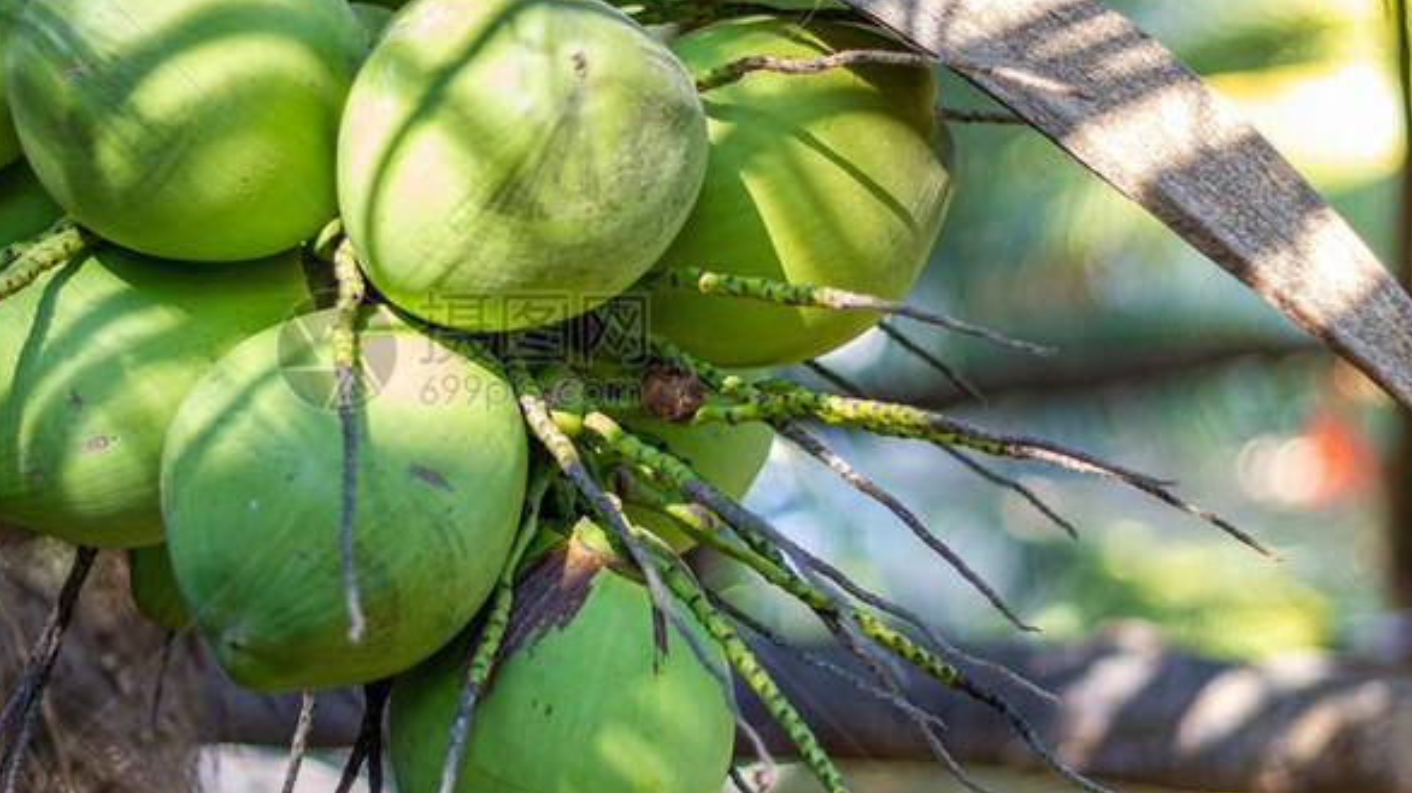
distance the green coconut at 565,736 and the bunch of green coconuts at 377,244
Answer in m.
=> 0.27m.
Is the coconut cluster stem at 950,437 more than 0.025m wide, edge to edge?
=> No.
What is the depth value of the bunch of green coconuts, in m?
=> 1.62m.
